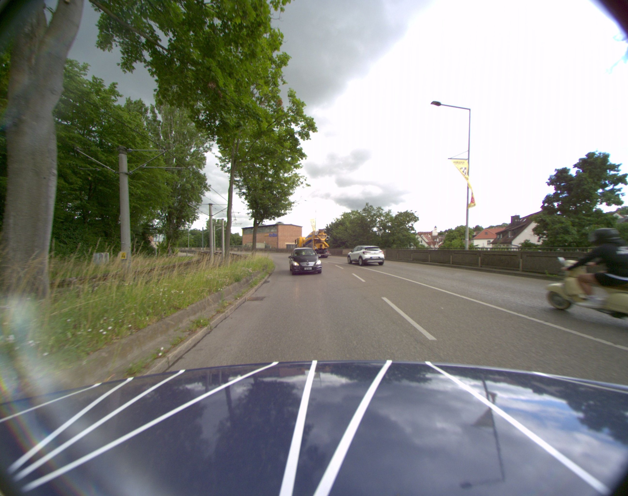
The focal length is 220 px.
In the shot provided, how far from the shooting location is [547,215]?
608 inches

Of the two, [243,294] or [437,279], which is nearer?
[243,294]

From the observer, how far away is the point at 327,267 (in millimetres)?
18102

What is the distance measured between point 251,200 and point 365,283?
34.5 ft

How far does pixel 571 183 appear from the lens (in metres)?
14.0

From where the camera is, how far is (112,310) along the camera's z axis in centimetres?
309

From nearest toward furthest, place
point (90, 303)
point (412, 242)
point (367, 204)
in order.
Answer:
point (90, 303)
point (412, 242)
point (367, 204)

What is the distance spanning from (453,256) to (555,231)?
223 inches

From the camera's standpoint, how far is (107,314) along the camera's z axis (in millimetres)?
3107

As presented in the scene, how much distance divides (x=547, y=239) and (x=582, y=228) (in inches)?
81.5

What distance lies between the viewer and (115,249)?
75.3ft

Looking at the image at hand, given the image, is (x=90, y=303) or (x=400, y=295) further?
(x=400, y=295)

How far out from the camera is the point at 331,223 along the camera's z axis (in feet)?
178

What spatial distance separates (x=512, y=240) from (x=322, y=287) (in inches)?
1731

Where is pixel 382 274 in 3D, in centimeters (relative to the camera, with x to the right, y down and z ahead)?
(379, 136, 1235)

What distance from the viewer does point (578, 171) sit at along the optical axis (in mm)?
14027

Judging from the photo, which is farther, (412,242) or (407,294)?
(412,242)

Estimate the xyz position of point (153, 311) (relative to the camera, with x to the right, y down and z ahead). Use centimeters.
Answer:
(-271, 103, 371)

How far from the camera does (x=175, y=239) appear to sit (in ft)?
122

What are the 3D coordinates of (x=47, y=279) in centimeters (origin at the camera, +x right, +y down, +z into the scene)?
(-1452, 158, 1196)

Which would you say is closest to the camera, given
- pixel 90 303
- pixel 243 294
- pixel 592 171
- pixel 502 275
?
pixel 90 303

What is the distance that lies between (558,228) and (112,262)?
34.7 meters

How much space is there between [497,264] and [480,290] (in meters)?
4.29
